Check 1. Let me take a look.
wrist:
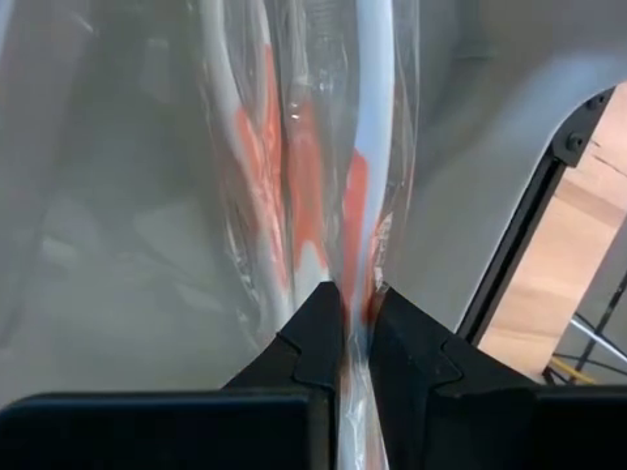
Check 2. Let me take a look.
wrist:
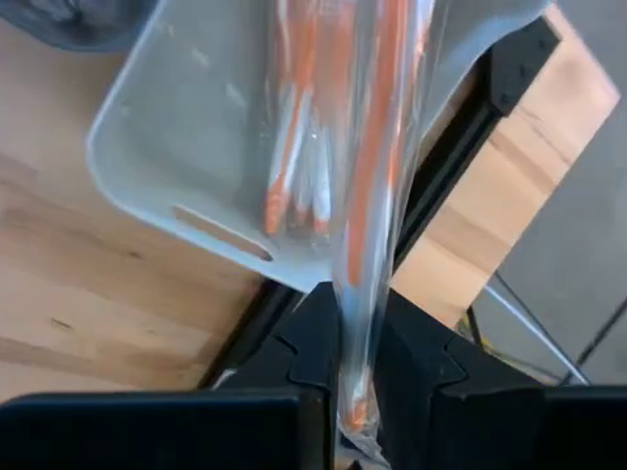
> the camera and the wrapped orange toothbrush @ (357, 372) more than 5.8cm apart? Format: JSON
{"value": true}
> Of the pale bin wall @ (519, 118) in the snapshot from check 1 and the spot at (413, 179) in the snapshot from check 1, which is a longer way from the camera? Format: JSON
{"value": "spot at (413, 179) in the snapshot from check 1"}
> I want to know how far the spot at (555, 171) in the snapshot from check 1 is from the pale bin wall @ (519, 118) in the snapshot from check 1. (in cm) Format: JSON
{"value_cm": 7.4}
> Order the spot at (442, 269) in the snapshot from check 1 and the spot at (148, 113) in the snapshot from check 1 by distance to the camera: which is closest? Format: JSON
{"value": "spot at (148, 113) in the snapshot from check 1"}
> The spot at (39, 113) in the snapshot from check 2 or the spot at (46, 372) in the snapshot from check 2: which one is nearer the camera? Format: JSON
{"value": "spot at (39, 113) in the snapshot from check 2"}
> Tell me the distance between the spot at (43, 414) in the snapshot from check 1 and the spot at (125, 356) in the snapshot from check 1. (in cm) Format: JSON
{"value_cm": 13.4}
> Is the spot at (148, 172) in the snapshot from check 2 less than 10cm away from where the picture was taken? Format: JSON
{"value": false}
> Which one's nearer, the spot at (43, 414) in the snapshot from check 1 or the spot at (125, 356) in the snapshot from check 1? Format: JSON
{"value": "spot at (43, 414) in the snapshot from check 1"}
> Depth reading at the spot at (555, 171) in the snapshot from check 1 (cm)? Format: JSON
{"value_cm": 20.0}
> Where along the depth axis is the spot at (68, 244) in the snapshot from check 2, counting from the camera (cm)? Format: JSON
{"value_cm": 23.9}
